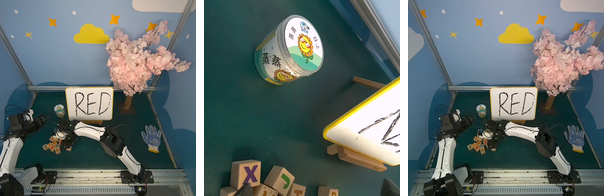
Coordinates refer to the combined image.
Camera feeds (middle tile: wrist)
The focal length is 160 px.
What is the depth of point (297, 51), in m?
0.223
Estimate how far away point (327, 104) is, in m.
0.383
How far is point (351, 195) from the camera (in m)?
0.399
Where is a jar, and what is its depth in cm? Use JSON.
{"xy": [288, 51], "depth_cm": 21.3}
